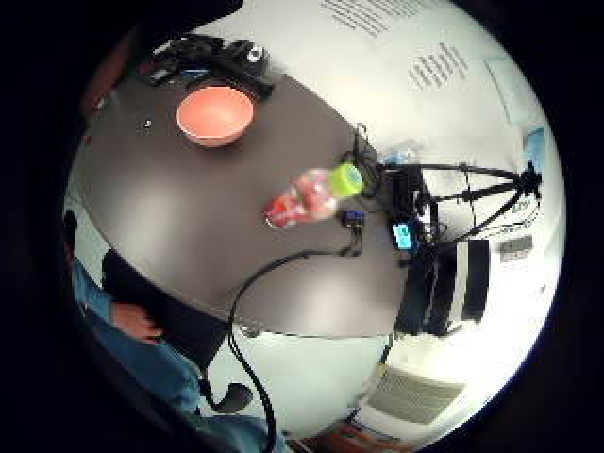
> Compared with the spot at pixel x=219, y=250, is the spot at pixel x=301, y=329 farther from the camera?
yes
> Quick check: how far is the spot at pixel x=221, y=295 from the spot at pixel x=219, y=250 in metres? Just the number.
0.089
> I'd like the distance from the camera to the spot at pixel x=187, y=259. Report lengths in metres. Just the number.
0.204
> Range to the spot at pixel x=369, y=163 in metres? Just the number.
0.531
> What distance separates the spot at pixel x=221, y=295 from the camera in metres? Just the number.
0.226
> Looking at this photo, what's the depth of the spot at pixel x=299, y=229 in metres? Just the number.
0.334
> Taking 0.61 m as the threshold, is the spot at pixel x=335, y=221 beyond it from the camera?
no
